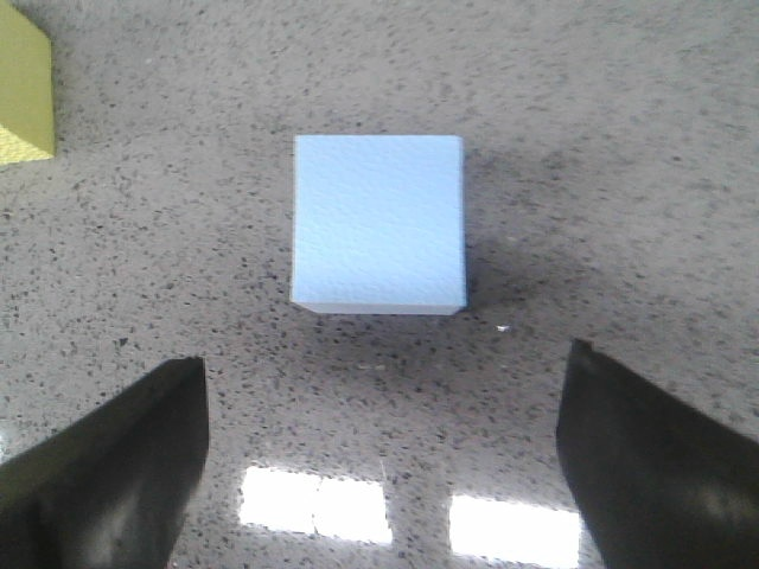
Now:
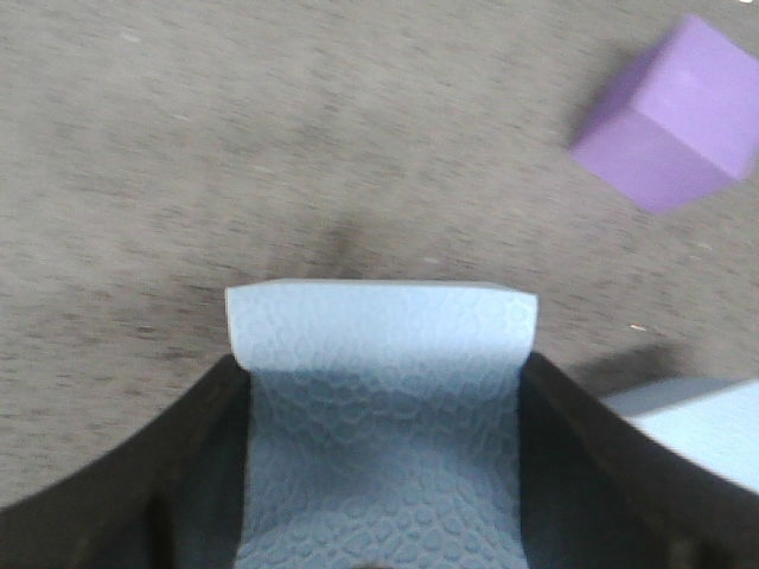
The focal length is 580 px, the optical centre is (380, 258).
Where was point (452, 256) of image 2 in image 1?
out of view
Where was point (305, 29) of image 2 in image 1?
out of view
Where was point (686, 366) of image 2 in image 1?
out of view
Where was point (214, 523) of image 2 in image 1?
on the gripper
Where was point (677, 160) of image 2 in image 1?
out of view
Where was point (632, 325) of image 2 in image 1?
out of view
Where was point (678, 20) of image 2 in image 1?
out of view
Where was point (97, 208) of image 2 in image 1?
[627, 40]
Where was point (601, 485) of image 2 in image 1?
on the gripper
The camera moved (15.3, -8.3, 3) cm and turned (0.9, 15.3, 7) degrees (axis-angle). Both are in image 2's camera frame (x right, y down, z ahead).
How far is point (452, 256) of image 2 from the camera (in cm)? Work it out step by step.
Match in image 1: out of view, so can't triangulate
Estimated depth ≈ 29.0 cm
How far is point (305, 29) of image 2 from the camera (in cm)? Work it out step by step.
Match in image 1: out of view, so can't triangulate
Estimated depth ≈ 30.0 cm
